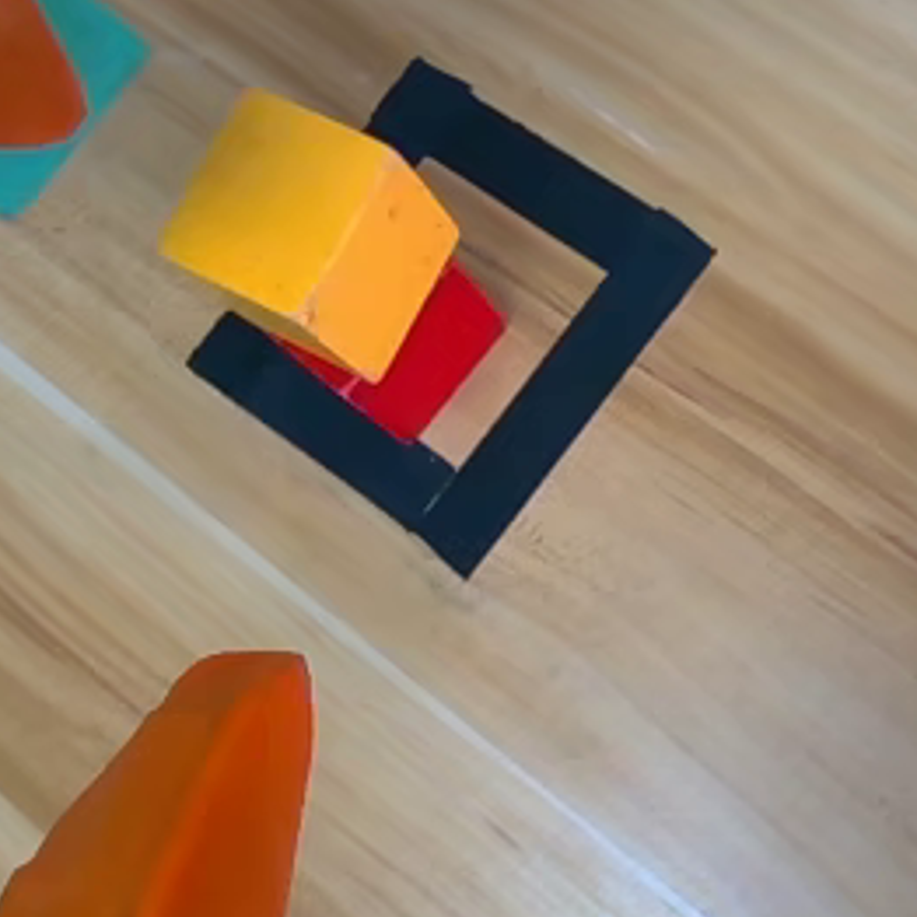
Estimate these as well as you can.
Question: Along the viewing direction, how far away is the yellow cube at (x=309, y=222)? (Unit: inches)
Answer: 10.7 inches

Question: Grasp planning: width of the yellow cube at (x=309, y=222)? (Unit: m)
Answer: 0.052 meters

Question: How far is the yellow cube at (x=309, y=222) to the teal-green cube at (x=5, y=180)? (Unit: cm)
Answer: 6.0 centimeters

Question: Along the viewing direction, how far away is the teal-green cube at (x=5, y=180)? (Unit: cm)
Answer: 23.0 centimeters

